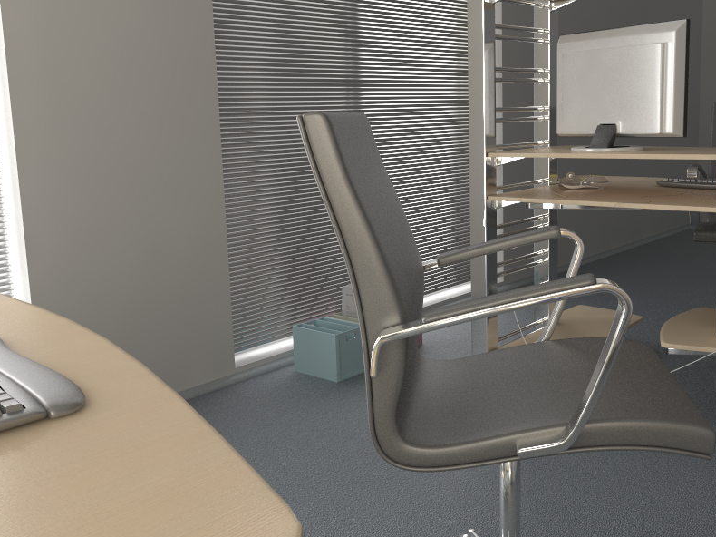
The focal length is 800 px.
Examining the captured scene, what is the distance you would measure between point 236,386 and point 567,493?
145 centimetres

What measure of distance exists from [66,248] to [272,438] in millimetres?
923

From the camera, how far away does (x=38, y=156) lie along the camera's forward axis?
8.43 ft

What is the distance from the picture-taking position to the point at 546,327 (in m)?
1.78

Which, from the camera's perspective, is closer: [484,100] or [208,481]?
[208,481]

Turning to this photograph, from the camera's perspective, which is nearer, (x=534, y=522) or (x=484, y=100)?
(x=534, y=522)

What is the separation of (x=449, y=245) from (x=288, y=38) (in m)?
1.53

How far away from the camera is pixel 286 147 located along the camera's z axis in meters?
3.43

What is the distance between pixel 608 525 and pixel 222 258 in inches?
69.0

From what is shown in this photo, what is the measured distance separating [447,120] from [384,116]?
0.51 metres

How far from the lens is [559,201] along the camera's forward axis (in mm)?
2733

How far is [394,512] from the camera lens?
215 cm

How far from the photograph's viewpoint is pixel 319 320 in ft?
11.2

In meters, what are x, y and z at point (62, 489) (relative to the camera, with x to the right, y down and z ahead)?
(-0.25, 0.19, 0.70)

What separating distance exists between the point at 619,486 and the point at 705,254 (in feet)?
12.5

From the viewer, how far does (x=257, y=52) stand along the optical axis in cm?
327

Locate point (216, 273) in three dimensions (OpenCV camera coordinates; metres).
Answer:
(-0.55, 0.02, 3.14)

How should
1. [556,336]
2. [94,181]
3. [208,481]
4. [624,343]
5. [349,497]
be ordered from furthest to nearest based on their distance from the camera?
1. [556,336]
2. [94,181]
3. [349,497]
4. [624,343]
5. [208,481]

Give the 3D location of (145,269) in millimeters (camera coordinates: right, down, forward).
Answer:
(-763, 4, 2903)

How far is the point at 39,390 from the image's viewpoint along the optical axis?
902mm

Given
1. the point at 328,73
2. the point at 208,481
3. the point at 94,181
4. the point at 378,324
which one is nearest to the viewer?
the point at 208,481

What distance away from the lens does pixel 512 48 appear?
14.9 feet

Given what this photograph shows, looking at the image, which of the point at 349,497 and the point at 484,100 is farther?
the point at 484,100
